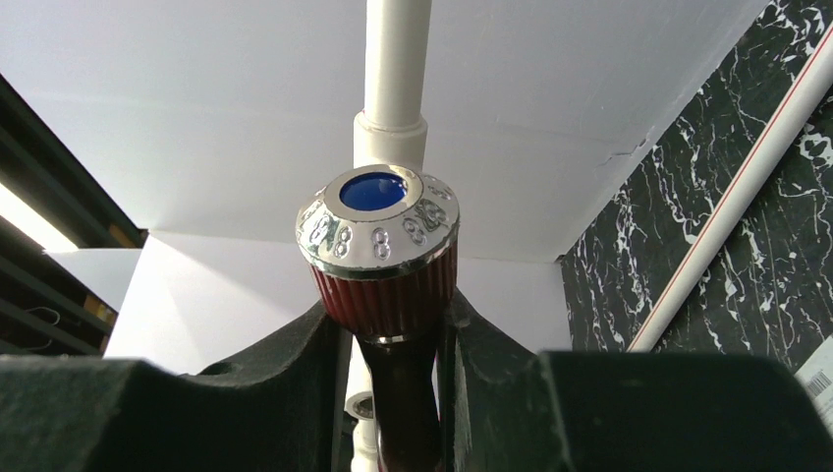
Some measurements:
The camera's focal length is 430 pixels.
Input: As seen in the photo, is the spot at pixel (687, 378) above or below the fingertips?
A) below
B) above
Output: A
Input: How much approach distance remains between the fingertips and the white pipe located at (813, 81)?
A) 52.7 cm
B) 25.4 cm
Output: B
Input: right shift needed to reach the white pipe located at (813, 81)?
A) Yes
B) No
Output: A
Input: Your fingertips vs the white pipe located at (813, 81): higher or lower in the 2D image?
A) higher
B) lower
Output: B
